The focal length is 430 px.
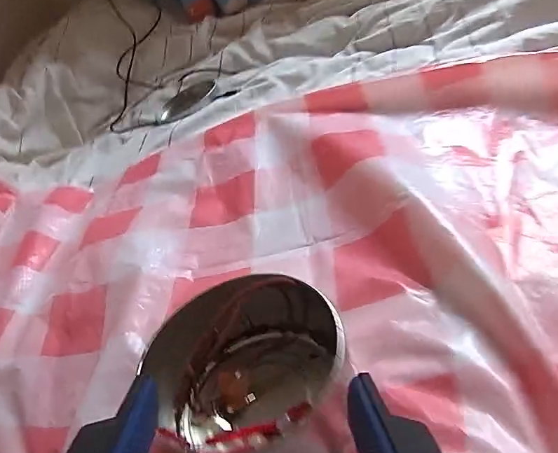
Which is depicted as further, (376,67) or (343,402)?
(376,67)

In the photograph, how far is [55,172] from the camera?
0.595 m

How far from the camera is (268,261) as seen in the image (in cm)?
29.2

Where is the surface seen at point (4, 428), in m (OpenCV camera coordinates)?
(-0.200, 0.142, 0.242)

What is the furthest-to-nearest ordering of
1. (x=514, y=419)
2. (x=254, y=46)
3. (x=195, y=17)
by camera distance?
1. (x=195, y=17)
2. (x=254, y=46)
3. (x=514, y=419)

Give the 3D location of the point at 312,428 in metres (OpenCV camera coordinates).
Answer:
(0.014, 0.077, 0.153)

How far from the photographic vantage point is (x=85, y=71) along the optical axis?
0.706 m

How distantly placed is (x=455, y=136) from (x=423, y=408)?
22.6 centimetres

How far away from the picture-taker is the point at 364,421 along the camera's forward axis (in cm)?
9.7

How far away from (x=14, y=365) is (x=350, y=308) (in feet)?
0.820

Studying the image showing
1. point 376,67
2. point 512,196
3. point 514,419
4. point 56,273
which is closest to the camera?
point 514,419

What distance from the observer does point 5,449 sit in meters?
0.233

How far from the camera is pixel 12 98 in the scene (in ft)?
1.994

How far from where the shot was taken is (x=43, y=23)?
3.152 feet

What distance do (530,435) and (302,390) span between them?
115 mm

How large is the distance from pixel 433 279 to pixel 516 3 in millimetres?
484

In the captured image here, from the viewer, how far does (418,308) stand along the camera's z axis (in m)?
0.216

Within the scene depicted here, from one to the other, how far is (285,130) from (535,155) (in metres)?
0.219

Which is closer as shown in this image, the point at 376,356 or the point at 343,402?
the point at 343,402

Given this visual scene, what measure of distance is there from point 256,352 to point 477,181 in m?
0.185

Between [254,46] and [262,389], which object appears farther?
[254,46]

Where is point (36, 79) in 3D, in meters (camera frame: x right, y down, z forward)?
(-0.414, -0.270, 0.637)

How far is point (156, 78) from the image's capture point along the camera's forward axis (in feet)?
2.371
